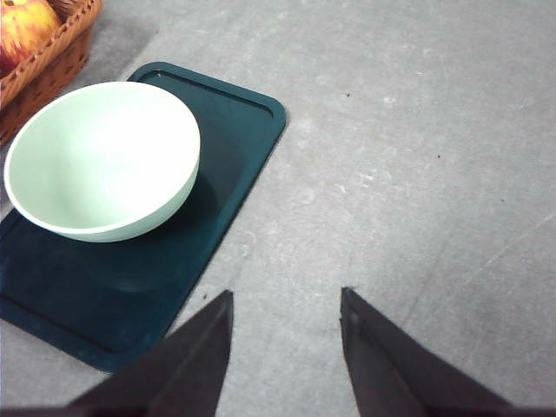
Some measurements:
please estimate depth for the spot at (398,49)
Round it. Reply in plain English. Looking through the camera, the spot at (398,49) is about 0.43 meters away.
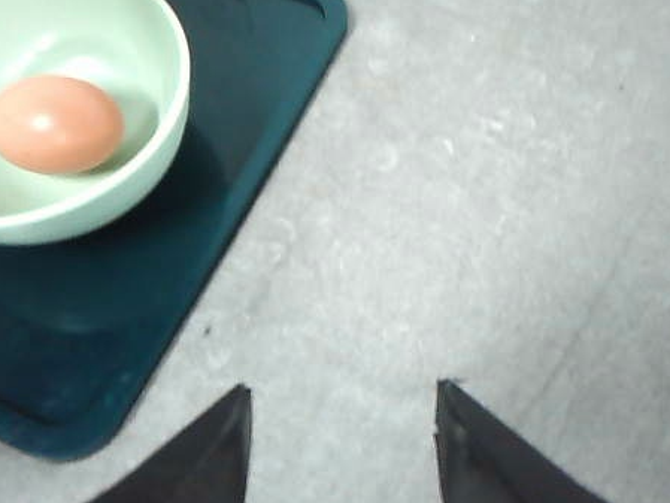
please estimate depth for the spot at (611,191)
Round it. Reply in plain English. Looking through the camera, the spot at (611,191) is about 0.32 meters away.
